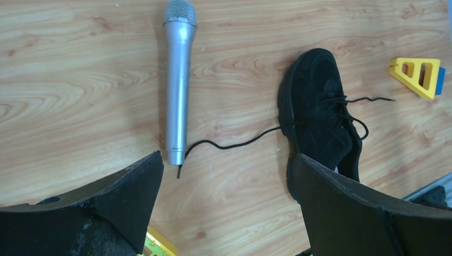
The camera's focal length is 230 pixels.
Input: If the shoe were nudged slightly to the left from the camera's view, would the shoe and the yellow block at x=424, y=89 end up closer together or further apart?
Output: Further apart
Input: If the shoe were nudged slightly to the right from the camera's view, would the shoe and the yellow block at x=424, y=89 end up further apart or closer together?
Output: Closer together
